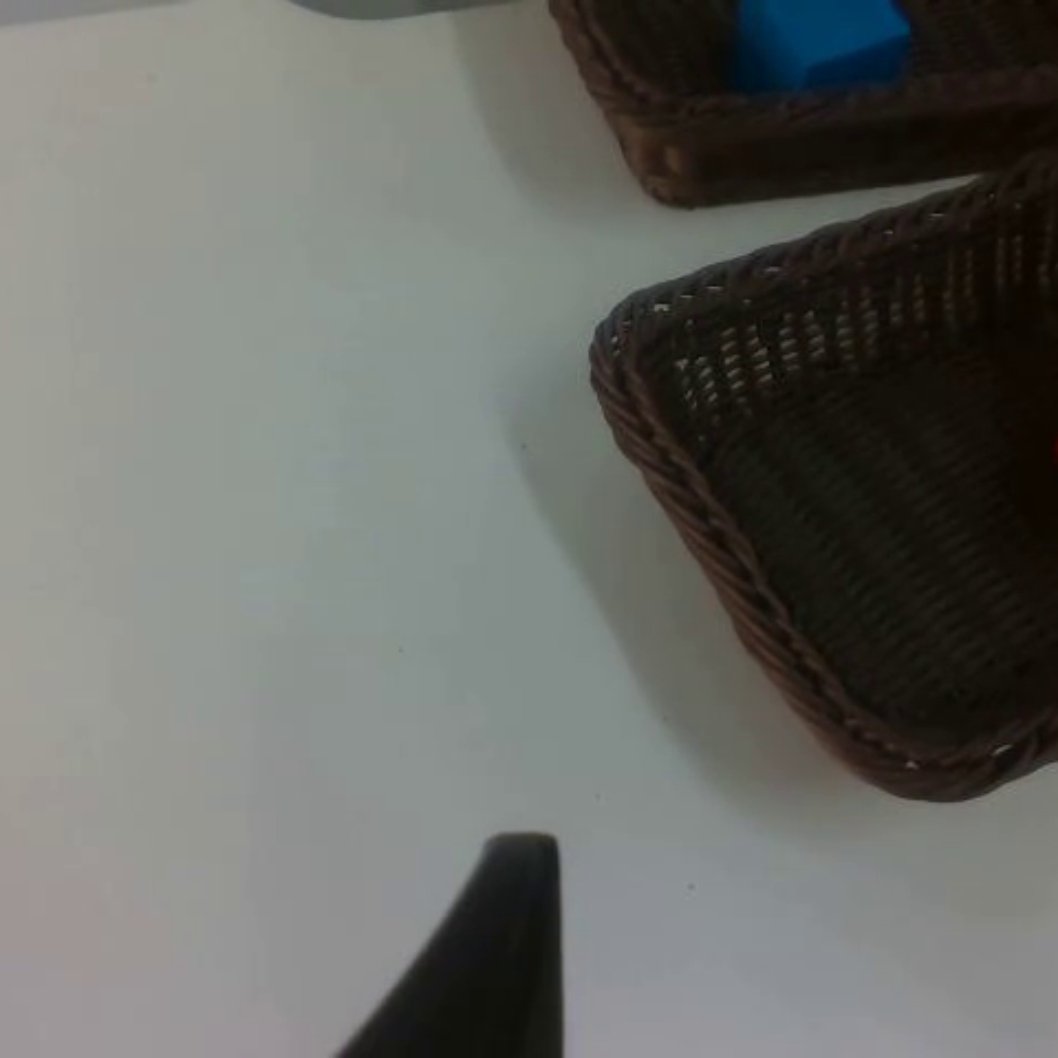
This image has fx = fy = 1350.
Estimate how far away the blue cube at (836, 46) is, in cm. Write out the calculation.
True size ≈ 6.7 cm
Endpoints: (737, 46), (909, 46)
Size in the image = 909 - 737 = 172 px
Distance = focal length * true size / size in the image = 1350 * 6.7 / 172 = 52.6 cm
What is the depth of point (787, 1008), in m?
0.390
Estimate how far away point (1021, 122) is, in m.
0.536
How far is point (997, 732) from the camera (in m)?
0.375
